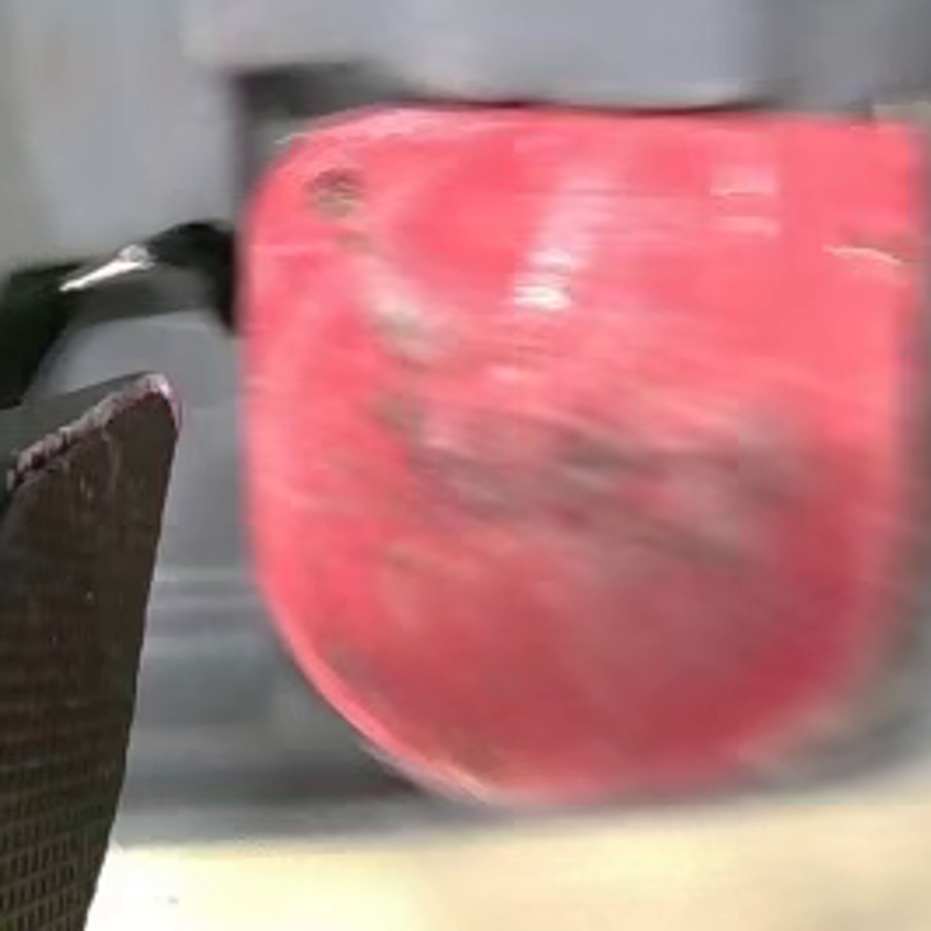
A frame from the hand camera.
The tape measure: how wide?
Looks like 2.2 in.

